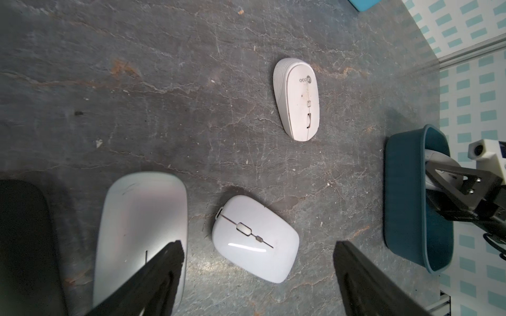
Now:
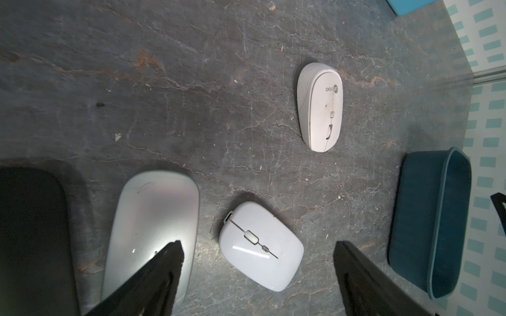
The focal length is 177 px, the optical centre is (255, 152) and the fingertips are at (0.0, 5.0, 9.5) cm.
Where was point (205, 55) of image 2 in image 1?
[180, 59]
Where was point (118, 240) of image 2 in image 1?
[105, 246]
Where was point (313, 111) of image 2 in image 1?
[290, 102]
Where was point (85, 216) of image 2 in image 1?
[70, 225]
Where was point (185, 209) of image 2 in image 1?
[174, 209]
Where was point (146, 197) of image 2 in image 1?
[132, 199]
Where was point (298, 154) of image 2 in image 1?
[282, 145]
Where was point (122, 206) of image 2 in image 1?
[107, 210]
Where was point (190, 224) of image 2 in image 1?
[180, 224]
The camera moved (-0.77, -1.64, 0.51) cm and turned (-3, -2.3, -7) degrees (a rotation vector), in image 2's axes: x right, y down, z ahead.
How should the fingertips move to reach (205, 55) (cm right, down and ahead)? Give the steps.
Same point in image 1: (180, 59)
Lens distortion: small
With the camera's turn undone = (180, 59) rotated by (3, 2.3, 7) degrees = (199, 40)
Shift in y = 40 - 55 = -15 px
Pixels from centre = 40 - 152 = -112 px
Depth = (focal length * move down - pixels from centre * move ahead) / shift = (177 * (-1.64) - (-112) * 0.51) / (-15) = (-290.28 - (-57.12)) / (-15) = -233.16 / (-15) = 15.5 cm
Right of the camera ≈ -4.4 cm
Down from the camera ≈ -8.0 cm
From the fingertips = (right, down, depth) - fingertips = (-4.4, -8.0, 15.5) - (0.0, 5.0, 9.5) = (-4.4, -13.0, 6.0) cm
Between the fingers? no
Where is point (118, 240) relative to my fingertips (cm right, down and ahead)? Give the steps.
Same point in image 1: (105, 246)
Lens distortion: small
With the camera's turn undone = (105, 246) rotated by (3, 2.3, 7) degrees = (111, 214)
Shift in y = 214 - 240 = -26 px
Pixels from centre = 214 - 152 = 62 px
Depth = (focal length * move down - pixels from centre * move ahead) / shift = (177 * (-1.64) - 62 * 0.51) / (-26) = (-290.28 - 31.62) / (-26) = -321.9 / (-26) = 12.4 cm
Right of the camera ≈ -9.6 cm
Down from the camera ≈ 5.8 cm
From the fingertips = (right, down, depth) - fingertips = (-9.6, 5.8, 12.4) - (0.0, 5.0, 9.5) = (-9.6, 0.8, 2.9) cm
Between the fingers? no
